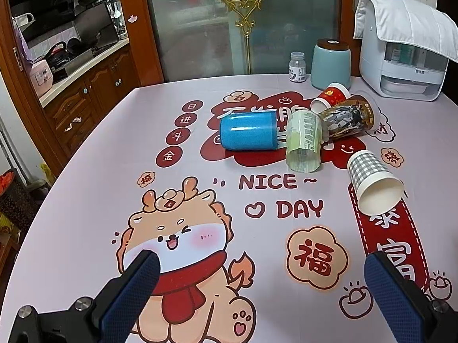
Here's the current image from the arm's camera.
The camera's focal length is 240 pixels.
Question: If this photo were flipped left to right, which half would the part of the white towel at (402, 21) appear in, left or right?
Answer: Left.

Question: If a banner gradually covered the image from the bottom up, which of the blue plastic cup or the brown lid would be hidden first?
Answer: The blue plastic cup.

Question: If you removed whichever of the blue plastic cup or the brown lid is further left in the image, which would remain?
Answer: The brown lid.

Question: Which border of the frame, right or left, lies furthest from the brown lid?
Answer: Left.

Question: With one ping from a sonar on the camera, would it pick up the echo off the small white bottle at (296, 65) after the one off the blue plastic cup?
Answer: Yes.

